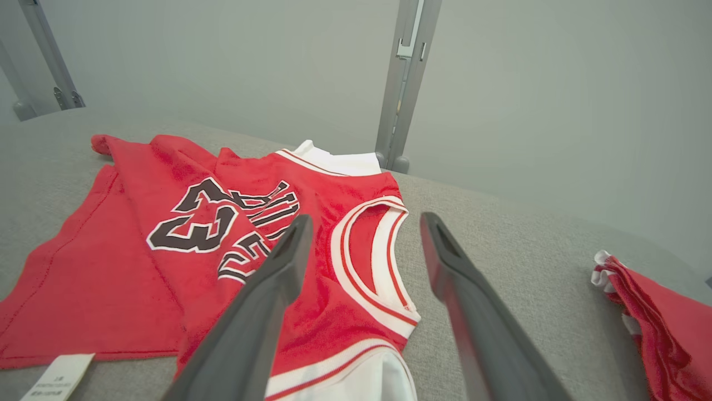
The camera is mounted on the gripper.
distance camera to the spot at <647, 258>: 0.336m
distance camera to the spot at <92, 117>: 0.439m
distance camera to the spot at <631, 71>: 0.497m
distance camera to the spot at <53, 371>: 0.156m
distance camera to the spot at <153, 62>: 0.715m
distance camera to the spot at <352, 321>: 0.186m
